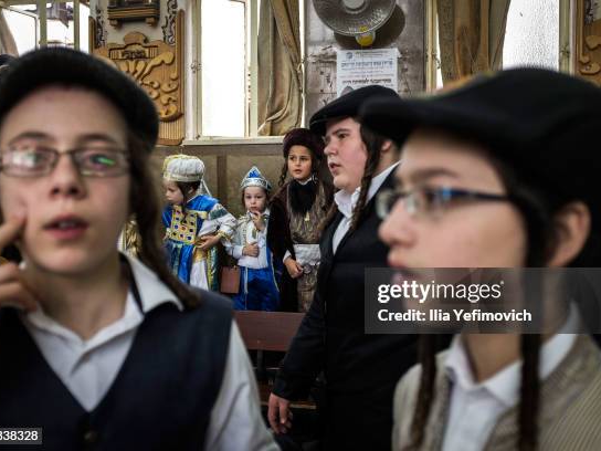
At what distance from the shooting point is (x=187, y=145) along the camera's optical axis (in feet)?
22.3

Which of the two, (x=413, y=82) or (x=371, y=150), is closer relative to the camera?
(x=371, y=150)

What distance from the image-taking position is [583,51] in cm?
581

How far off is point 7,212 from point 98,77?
1.01 feet

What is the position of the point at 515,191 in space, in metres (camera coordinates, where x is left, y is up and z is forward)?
(-0.30, 0.05, 0.80)

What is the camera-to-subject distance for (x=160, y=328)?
115 centimetres

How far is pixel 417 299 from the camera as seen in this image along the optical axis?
1.07m

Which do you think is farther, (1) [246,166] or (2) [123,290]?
(1) [246,166]

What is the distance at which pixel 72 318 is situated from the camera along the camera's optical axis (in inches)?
44.4

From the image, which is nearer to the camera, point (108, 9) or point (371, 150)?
point (371, 150)

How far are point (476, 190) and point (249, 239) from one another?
4592 mm

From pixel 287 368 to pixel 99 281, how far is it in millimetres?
1221

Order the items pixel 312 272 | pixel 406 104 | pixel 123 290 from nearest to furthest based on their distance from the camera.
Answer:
pixel 406 104 < pixel 123 290 < pixel 312 272

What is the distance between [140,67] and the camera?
6875 millimetres

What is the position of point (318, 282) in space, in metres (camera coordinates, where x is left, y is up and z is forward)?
(-0.07, -0.22, 2.21)

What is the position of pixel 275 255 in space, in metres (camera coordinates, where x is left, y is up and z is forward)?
(0.23, -0.28, 5.15)

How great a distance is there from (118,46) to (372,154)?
18.8 ft

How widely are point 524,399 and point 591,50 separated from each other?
235 inches

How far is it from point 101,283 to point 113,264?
0.16 ft

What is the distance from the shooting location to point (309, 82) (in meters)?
6.50

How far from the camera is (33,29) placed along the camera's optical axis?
26.4 feet

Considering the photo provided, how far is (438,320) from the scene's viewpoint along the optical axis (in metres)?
1.06

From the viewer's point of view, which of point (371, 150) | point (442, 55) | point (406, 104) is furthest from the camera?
point (442, 55)
